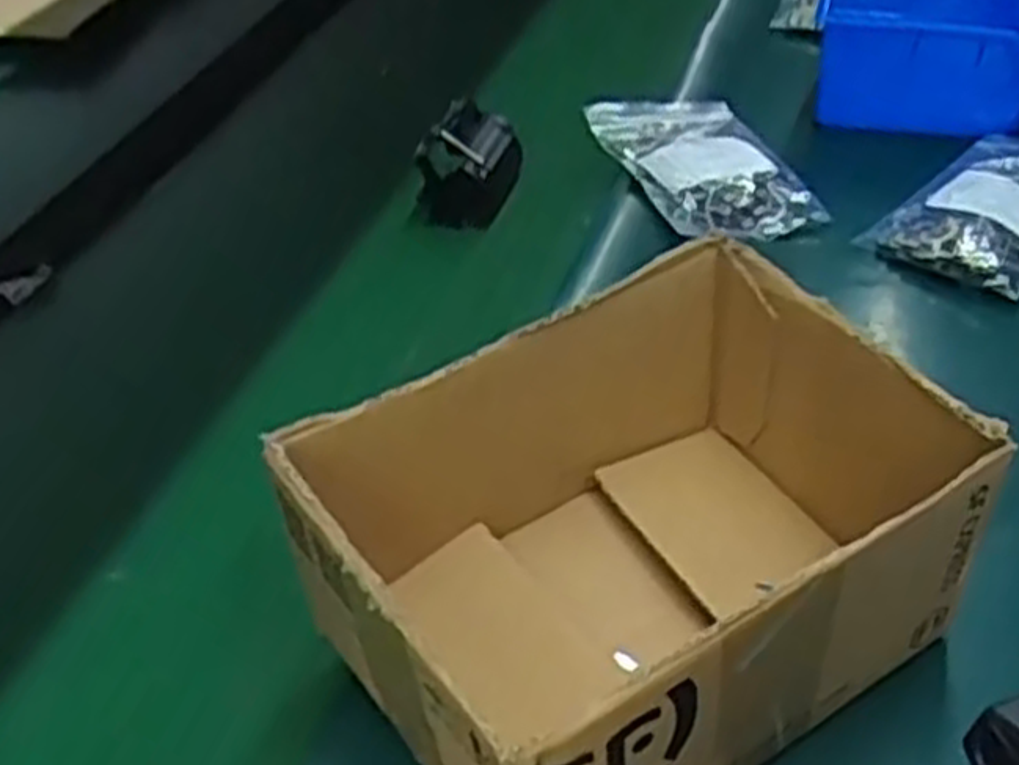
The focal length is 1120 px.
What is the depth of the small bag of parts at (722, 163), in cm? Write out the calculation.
Edges: (585, 107), (829, 221)
True size: about 16.1 cm
Apparent size = sqrt((829 - 585)^2 + (221 - 107)^2) = 269 px
Depth = focal length * true size / apparent size = 1120 * 16.1 / 269 = 67.0 cm
